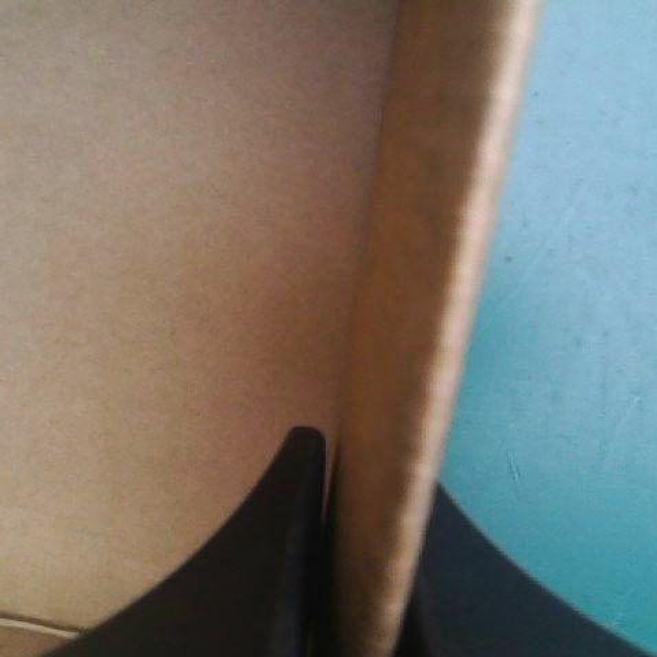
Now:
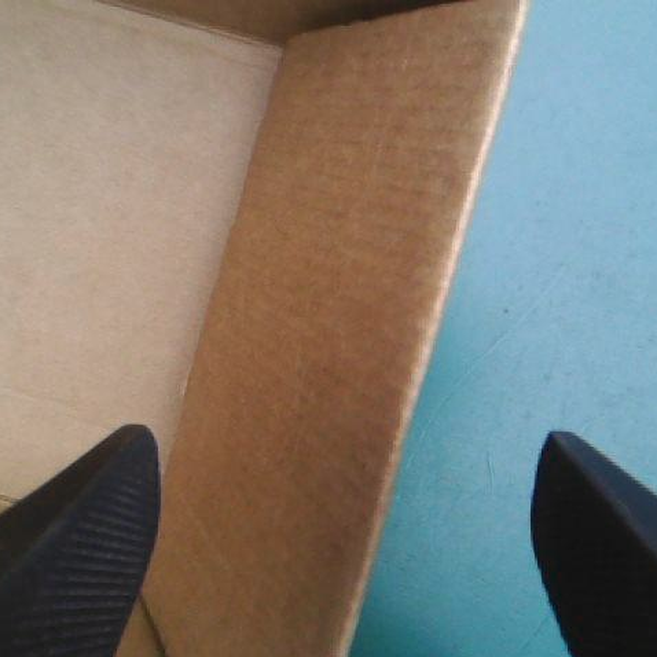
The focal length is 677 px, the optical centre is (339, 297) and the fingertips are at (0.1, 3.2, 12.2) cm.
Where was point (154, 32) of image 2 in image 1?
out of view
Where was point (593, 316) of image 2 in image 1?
[632, 249]
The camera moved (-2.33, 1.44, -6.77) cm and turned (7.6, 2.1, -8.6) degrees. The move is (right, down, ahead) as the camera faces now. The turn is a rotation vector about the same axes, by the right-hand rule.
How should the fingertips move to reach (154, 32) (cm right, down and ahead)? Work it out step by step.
Match in image 1: out of view, so can't triangulate
Estimated depth ≈ 24.1 cm
Right of the camera = (x − centre x) × depth ÷ focal length = (154 − 339) × 24.1 ÷ 677 = -6.6 cm
Down from the camera = (y − centre y) × depth ÷ focal length = (32 − 297) × 24.1 ÷ 677 = -9.4 cm
Offset = (right, down, depth) − fingertips = (-6.6, -9.4, 24.1) − (0.1, 3.2, 12.2) = (-6.7, -12.6, 11.9) cm
Between the fingers? no
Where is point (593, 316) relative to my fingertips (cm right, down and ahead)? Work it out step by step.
Match in image 1: (632, 249)
Lens distortion: small
With the camera's turn undone = (632, 249) rotated by (-7.6, -2.1, 8.6) degrees = (601, 381)
Parallax in y = 381 − 316 = 65 px
Pixels from centre = 381 − 297 = 84 px
Depth = (focal length × move down − pixels from centre × move ahead) ÷ parallax = (677 × 1.44 − 84 × (-6.77)) ÷ 65 = (974.88 − (-568.68)) ÷ 65 = 1543.56 ÷ 65 = 23.7 cm
Right of the camera = (x − centre x) × depth ÷ focal length = (593 − 339) × 23.7 ÷ 677 = 8.9 cm
Down from the camera = (y − centre y) × depth ÷ focal length = (316 − 297) × 23.7 ÷ 677 = 0.7 cm
Offset = (right, down, depth) − fingertips = (8.9, 0.7, 23.7) − (0.1, 3.2, 12.2) = (8.8, -2.5, 11.5) cm
Between the fingers? no
